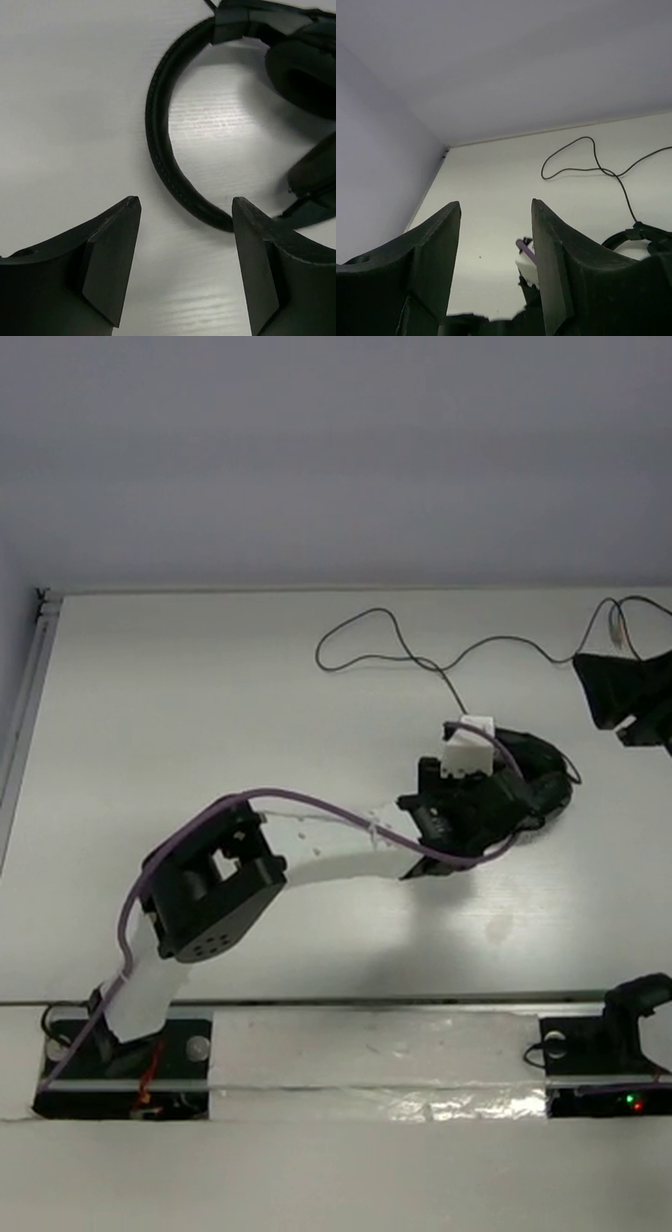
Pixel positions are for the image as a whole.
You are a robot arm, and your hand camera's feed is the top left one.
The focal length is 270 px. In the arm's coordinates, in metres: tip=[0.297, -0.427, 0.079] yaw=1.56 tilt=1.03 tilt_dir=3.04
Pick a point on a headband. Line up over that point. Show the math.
Headband: pixel (156, 139)
Going straight down, the gripper lands at: (179, 203)
Error right in the picture ≈ -0.015 m
Error up in the picture ≈ 0.045 m
Picture right, in the arm's axes = (cos(yaw), sin(yaw)) = (cos(1.56), sin(1.56)) = (0.011, 1.000)
Picture up, in the arm's axes = (-sin(yaw), cos(yaw)) = (-1.000, 0.011)
Move = error right × picture right + error up × picture up = -0.015 × (0.011, 1.000) + 0.045 × (-1.000, 0.011) = (-0.045, -0.015) m
Target = tip + move = (0.297, -0.427) + (-0.045, -0.015) = (0.252, -0.442) m
Distance to move = √((-0.045)² + (-0.015)²) = 0.047 m
Lined up to begin with (within 0.02 m)? 0.047 ≥ 0.02, so no
